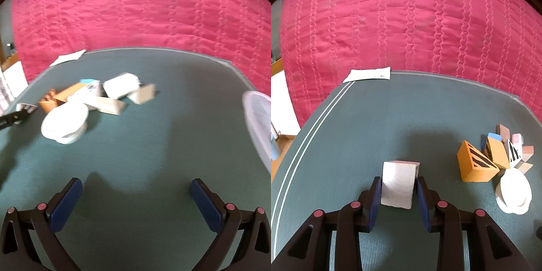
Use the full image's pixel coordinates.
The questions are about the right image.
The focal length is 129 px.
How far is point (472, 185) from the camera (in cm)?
13.5
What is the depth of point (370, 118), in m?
0.215
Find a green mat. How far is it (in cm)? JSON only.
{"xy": [378, 125], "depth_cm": 20.3}
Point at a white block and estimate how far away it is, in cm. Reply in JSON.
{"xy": [399, 175], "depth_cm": 10.7}
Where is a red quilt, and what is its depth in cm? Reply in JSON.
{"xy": [420, 37], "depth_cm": 32.8}
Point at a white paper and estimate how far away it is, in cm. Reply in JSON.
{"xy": [368, 75], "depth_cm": 35.9}
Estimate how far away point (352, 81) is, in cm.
34.3
